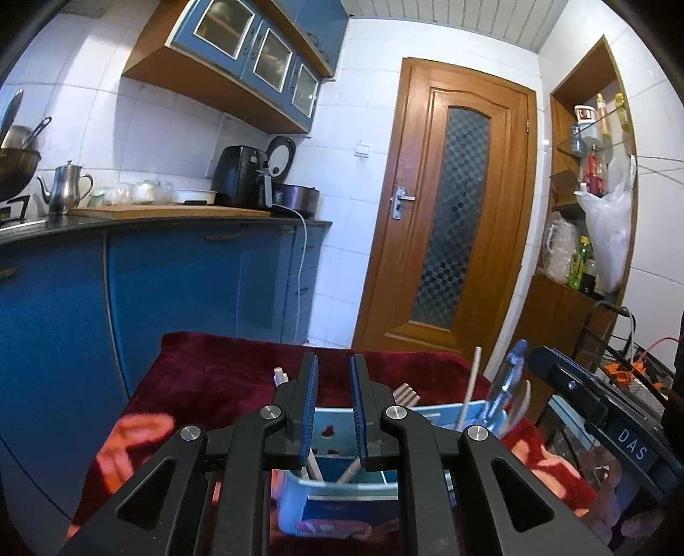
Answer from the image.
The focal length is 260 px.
front-most of the spot at pixel (496, 280), the spot at pixel (337, 459) ... the spot at pixel (337, 459)
range the spot at pixel (444, 119) to the spot at pixel (146, 430) ... 1.687 meters
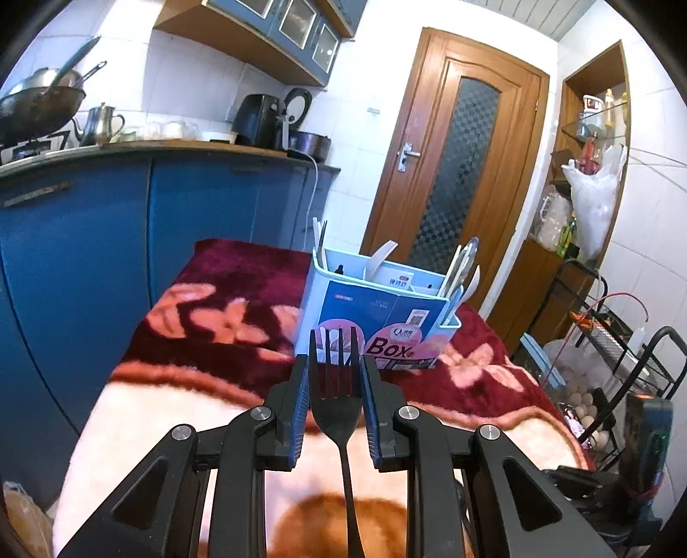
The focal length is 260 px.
front-most of the spot at pixel (308, 329), the spot at pixel (424, 421) ... the spot at pixel (424, 421)
range the spot at pixel (424, 421) to the spot at pixel (308, 329) ... 0.207 meters
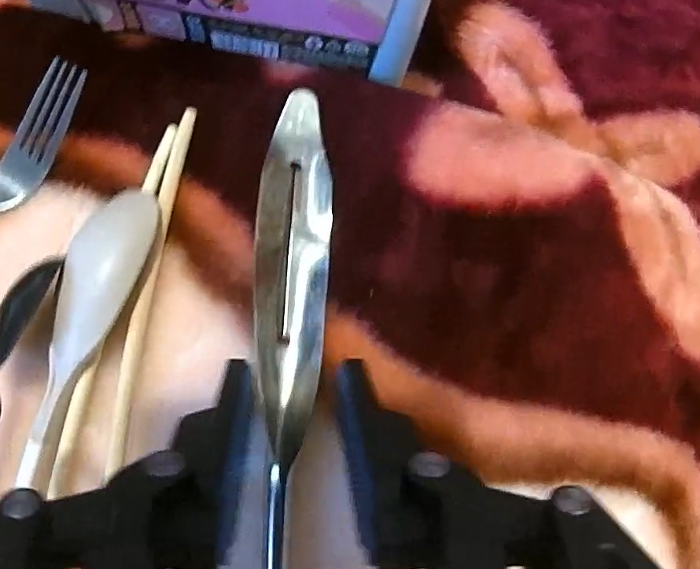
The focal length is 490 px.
front-most of the spot at pixel (38, 377), the spot at pixel (408, 20) ... the spot at pixel (38, 377)
range the spot at pixel (577, 509) to the spot at pixel (414, 176) ... 0.112 meters
